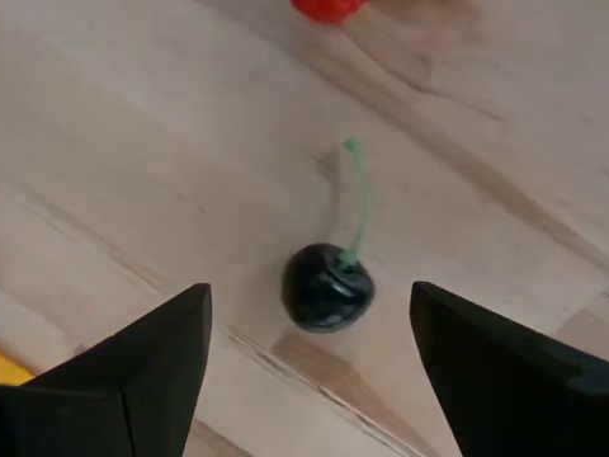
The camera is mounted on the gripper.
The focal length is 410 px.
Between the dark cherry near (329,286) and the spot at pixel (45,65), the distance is 10.5cm.
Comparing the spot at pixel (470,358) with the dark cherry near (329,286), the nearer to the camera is the spot at pixel (470,358).
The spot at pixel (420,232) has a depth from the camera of 12.4cm.
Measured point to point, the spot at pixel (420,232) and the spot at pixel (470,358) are 5.0cm apart.
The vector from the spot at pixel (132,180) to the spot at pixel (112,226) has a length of 1.8cm.
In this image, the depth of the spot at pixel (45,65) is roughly 11.5cm.
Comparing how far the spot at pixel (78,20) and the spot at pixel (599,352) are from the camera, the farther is the spot at pixel (599,352).
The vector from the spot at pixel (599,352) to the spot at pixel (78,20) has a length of 18.5cm.
